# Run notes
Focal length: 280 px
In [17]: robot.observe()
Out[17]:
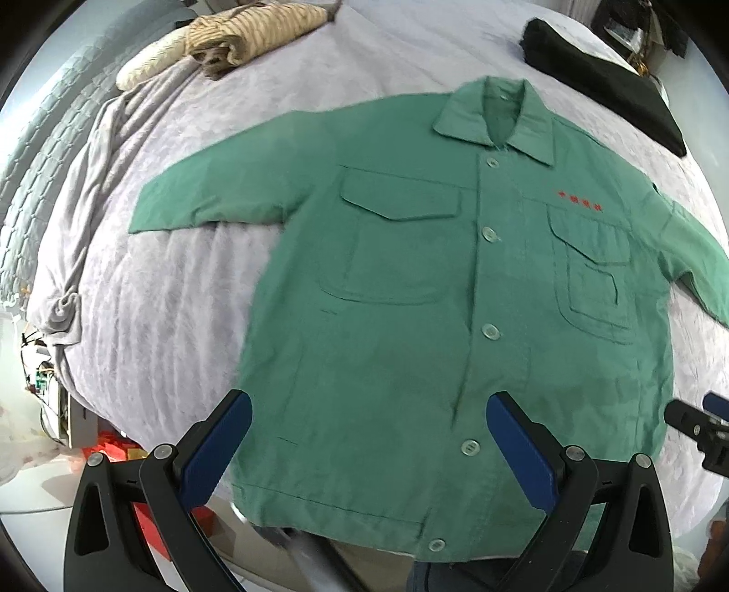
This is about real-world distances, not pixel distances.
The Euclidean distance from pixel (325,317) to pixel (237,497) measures 24.1 centimeters.
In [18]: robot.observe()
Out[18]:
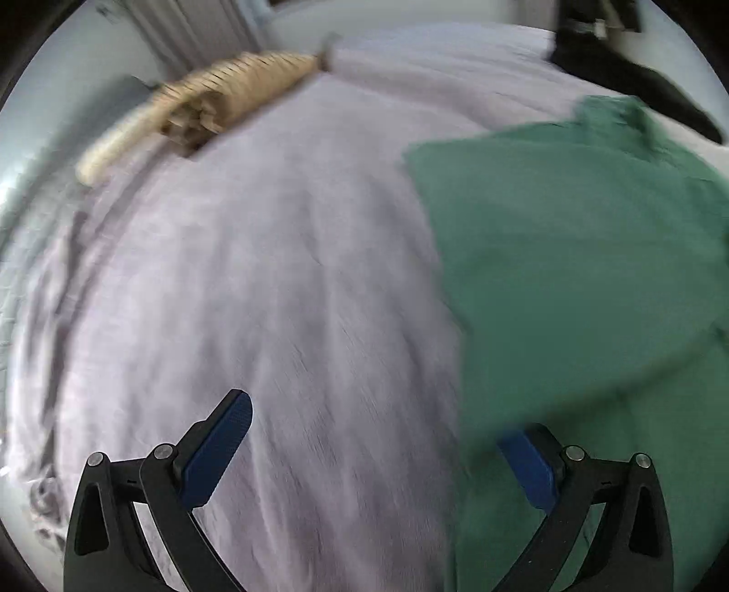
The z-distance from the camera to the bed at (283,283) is 21.1 centimeters.
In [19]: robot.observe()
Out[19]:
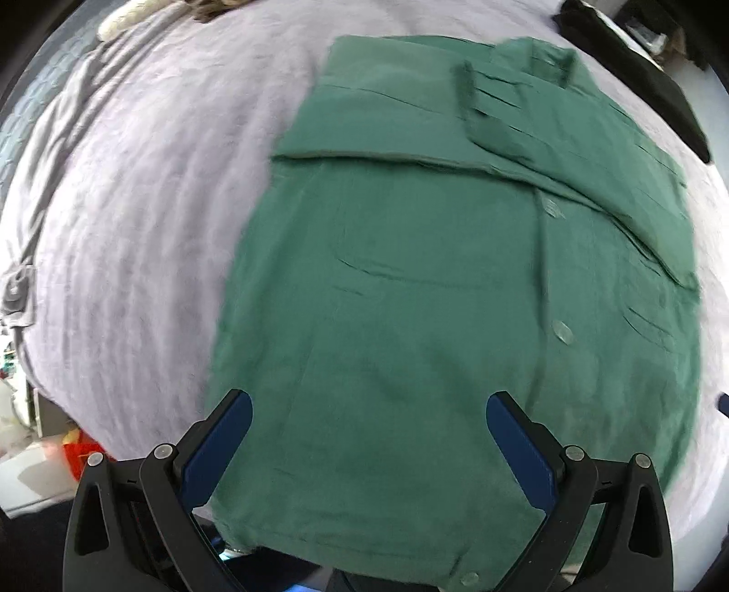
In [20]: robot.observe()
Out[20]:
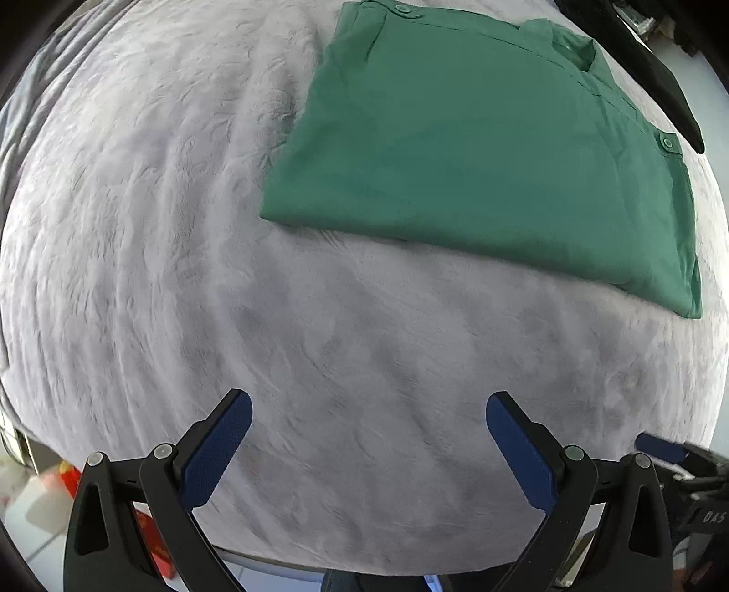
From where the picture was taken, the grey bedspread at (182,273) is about 15.8 centimeters away.
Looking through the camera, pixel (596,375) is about 15.3 centimeters away.
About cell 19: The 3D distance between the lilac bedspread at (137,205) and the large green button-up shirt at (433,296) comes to 34.6 centimeters.
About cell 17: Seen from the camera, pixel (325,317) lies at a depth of 29.1 centimeters.
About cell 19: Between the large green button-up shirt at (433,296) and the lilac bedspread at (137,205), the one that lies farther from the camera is the lilac bedspread.
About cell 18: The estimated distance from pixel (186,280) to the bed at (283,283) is 14.2 centimeters.
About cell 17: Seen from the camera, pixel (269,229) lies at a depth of 34.6 centimeters.
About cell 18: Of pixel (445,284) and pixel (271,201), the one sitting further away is pixel (271,201).
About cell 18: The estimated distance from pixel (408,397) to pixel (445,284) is 7.2 centimeters.
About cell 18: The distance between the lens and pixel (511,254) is 15.0 centimeters.
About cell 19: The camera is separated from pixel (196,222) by 22.4 centimeters.
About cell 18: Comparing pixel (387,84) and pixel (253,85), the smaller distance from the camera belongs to pixel (387,84).
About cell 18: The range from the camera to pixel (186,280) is 26.2 centimeters.
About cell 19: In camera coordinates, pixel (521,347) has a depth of 18.4 centimeters.
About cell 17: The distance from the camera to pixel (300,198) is 33.9 centimeters.
